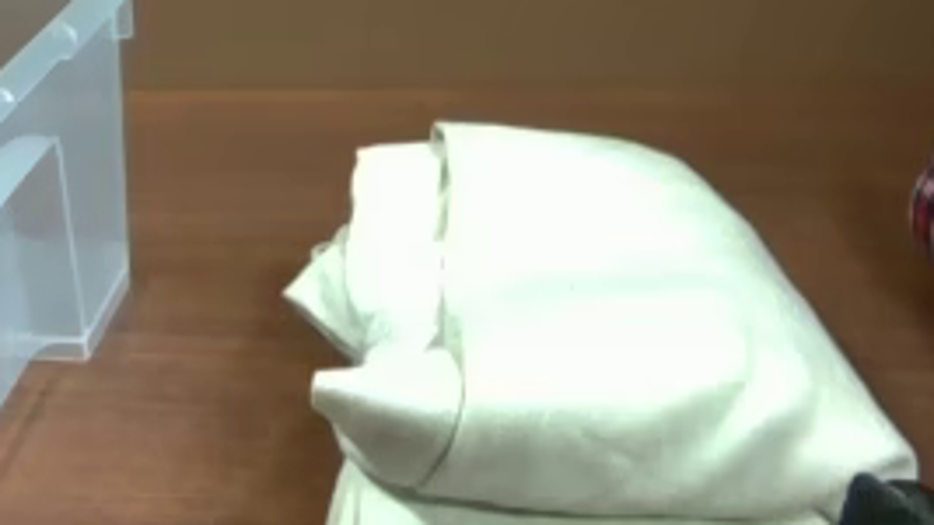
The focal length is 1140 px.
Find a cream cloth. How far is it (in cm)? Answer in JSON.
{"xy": [610, 425], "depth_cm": 27.2}
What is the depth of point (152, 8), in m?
0.632
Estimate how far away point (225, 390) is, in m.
0.403
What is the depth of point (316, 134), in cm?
58.4
